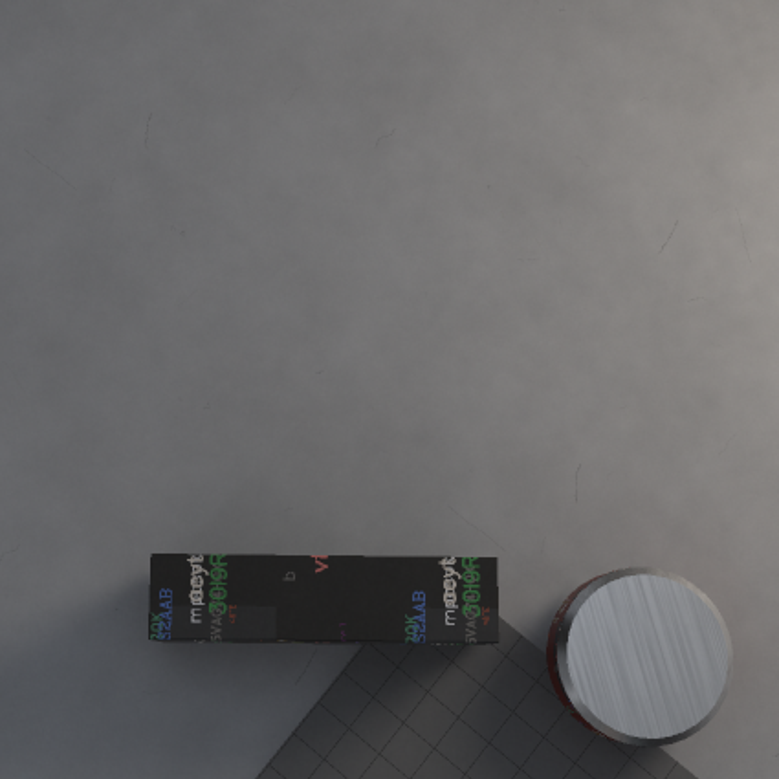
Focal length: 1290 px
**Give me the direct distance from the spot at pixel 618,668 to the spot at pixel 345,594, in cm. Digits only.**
14

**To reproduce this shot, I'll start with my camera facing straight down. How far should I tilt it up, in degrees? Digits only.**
13

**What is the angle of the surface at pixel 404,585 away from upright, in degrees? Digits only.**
90

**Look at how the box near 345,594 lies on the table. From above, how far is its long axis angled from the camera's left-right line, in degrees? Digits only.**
0

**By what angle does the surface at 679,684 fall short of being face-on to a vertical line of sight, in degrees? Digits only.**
0

